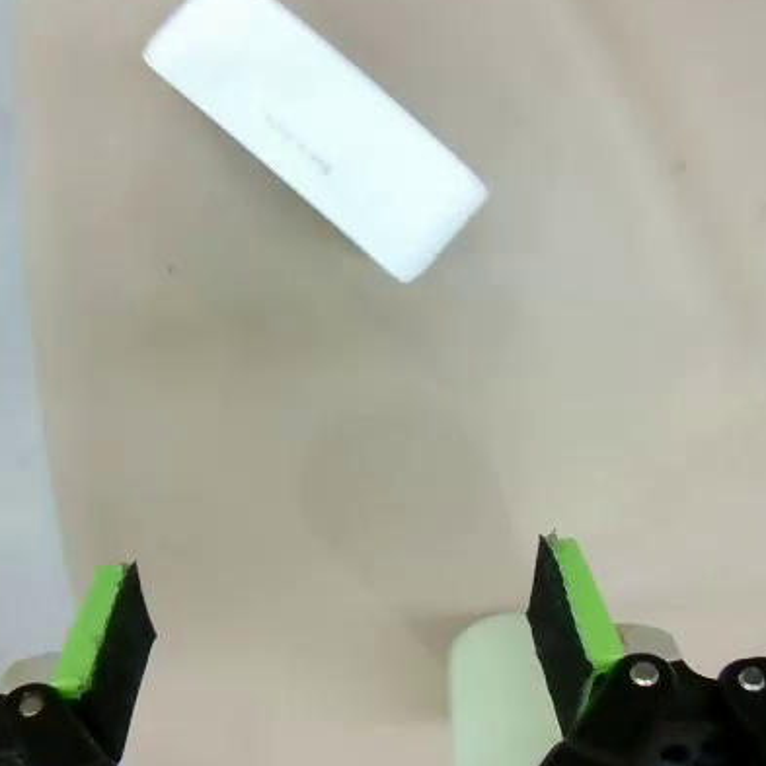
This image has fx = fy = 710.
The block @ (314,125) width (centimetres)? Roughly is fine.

5 cm

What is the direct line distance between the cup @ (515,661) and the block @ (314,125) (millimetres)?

275 mm

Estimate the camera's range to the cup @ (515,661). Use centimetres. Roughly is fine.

33 cm

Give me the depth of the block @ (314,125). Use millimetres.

241 mm

